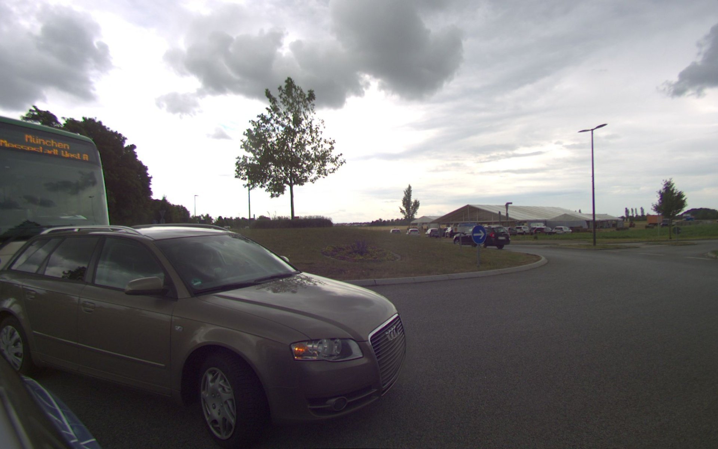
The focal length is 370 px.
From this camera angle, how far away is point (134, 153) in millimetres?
53627

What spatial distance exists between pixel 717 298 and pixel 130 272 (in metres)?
9.84

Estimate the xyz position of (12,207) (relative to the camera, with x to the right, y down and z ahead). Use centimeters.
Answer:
(-604, -28, 660)

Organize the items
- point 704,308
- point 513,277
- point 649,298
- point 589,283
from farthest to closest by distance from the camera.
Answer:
point 513,277 > point 589,283 > point 649,298 > point 704,308

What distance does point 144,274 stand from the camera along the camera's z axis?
4.48 m

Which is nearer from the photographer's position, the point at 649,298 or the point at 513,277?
the point at 649,298

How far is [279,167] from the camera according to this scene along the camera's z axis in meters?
18.0

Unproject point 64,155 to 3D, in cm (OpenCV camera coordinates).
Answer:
(-496, -112, 641)

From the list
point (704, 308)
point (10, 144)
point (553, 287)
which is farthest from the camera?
point (553, 287)

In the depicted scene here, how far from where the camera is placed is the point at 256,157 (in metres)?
18.0

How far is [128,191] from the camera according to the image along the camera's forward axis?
47.3 metres

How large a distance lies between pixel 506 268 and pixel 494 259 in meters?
2.21

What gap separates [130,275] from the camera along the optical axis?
4.34m

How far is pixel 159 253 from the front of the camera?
288 cm

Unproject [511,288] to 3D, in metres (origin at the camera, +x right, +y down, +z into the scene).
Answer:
(3.44, 1.39, 8.11)

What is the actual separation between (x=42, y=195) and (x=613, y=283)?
12419mm

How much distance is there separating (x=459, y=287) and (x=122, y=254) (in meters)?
6.71

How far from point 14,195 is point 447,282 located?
28.7ft

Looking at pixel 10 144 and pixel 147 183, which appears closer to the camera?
pixel 10 144

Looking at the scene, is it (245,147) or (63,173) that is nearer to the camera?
(63,173)

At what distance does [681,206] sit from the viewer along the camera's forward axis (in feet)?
120

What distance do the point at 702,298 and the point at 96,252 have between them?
9553mm

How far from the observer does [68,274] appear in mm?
3765
